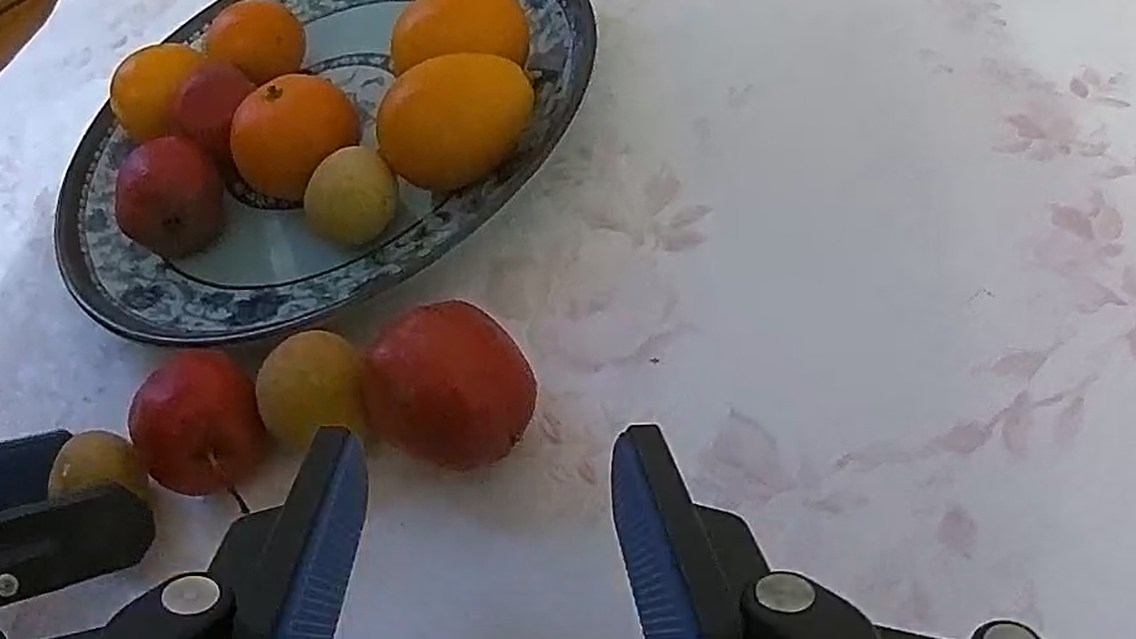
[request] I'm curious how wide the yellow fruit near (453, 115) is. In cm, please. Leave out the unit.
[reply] 3.3
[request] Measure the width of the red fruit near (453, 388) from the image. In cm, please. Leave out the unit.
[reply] 3.3
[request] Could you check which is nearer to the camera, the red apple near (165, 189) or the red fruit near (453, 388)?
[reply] red fruit
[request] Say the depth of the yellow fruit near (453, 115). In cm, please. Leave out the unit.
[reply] 17.8
